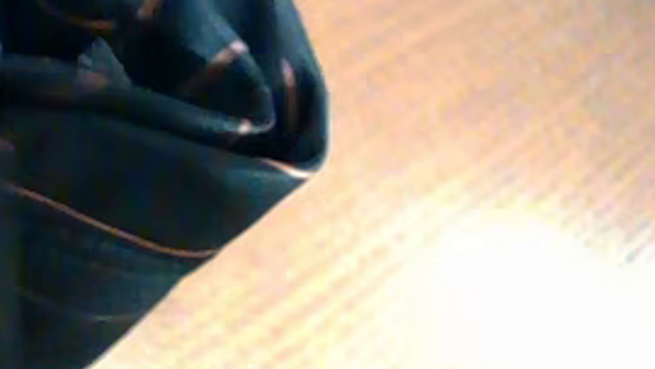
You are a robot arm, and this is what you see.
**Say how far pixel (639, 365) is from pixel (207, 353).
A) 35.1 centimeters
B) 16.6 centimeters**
B

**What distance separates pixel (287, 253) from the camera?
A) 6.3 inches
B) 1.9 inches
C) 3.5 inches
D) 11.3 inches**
A

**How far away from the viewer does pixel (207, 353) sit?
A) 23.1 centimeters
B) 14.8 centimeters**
B

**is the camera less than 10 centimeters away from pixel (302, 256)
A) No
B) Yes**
A

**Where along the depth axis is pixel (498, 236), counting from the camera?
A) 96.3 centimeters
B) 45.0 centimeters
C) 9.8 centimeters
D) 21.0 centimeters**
D

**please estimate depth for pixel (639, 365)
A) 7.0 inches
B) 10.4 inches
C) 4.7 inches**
B

